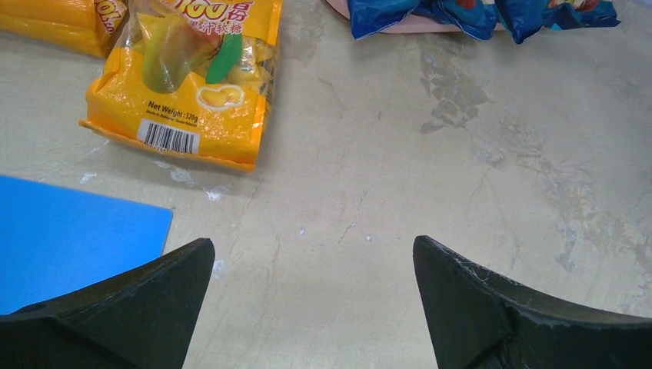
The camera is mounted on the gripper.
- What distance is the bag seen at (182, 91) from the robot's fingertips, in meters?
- 0.175m, roughly.
